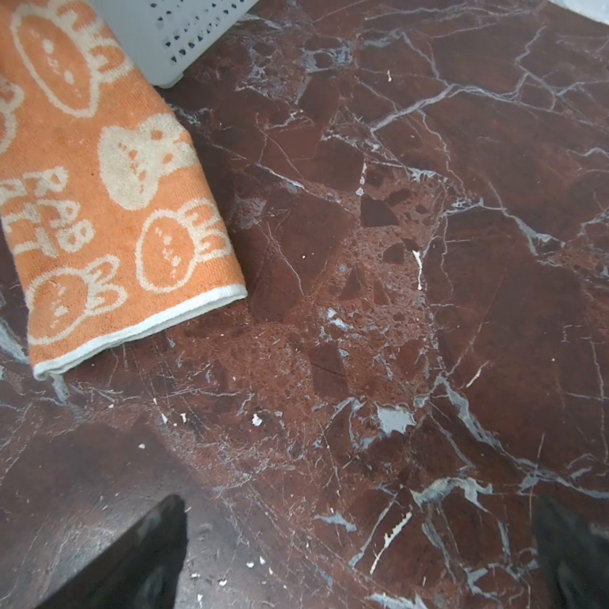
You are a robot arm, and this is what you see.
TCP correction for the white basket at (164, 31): 14cm left and 15cm up
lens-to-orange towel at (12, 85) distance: 21cm
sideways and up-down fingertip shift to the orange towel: 20cm left and 11cm up
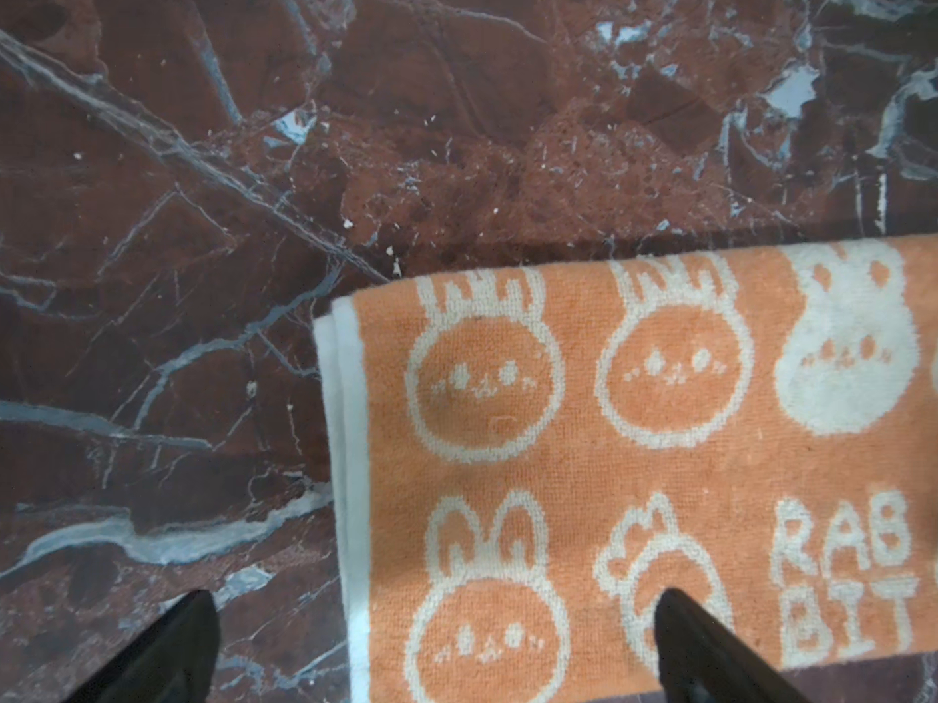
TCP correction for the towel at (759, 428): 11cm right and 0cm up
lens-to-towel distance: 15cm
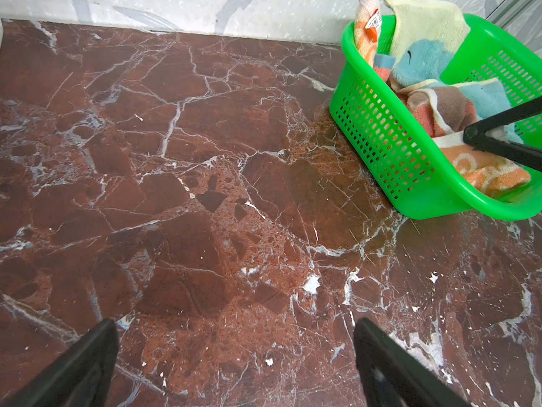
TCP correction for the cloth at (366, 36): 15cm right and 12cm up
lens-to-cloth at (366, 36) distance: 27cm
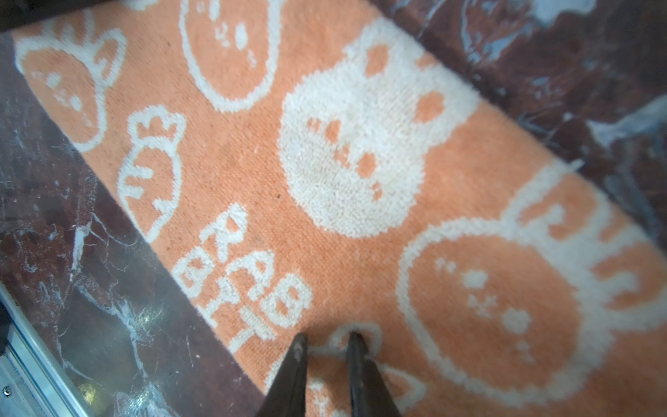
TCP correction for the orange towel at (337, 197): 1cm right and 5cm up
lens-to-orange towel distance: 8cm
